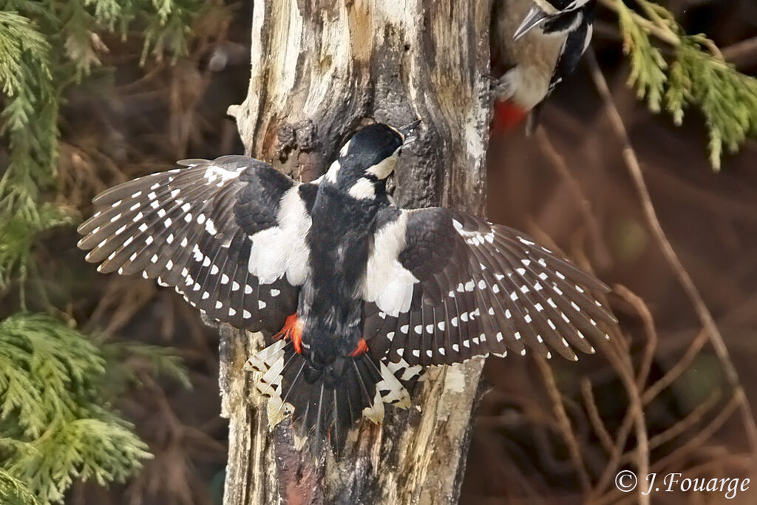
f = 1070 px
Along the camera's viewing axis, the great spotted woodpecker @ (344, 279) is 72.3 centimeters out.
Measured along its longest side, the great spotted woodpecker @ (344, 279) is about 36.0 centimeters.
